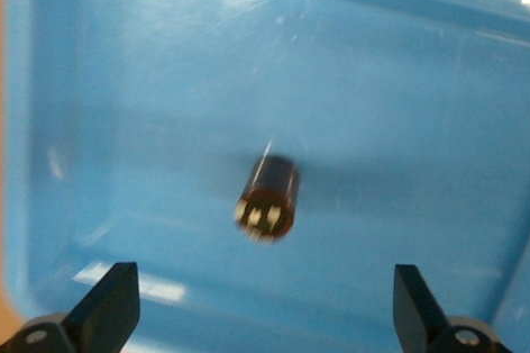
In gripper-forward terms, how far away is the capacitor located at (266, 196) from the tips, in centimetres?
5.4

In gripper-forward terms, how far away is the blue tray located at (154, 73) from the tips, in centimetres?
9.1

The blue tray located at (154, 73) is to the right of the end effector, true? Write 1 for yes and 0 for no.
0

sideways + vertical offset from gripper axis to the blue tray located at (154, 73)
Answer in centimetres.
left: 6.9, up: 8.3

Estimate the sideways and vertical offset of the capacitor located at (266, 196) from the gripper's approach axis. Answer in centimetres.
left: 0.3, up: 2.2

